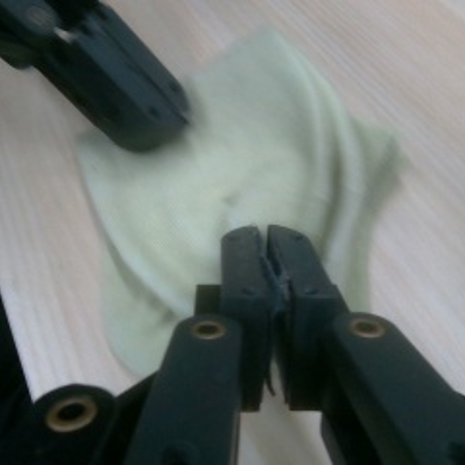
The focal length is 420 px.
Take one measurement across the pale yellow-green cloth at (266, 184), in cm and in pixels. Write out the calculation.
True size ≈ 9.9 cm
Edges: (104, 232), (394, 147)
Size in pixels = √((394 − 104)² + (232 − 147)²) = 302 px
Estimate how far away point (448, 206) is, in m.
0.128
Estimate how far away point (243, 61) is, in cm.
16.0
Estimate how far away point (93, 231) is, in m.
0.143
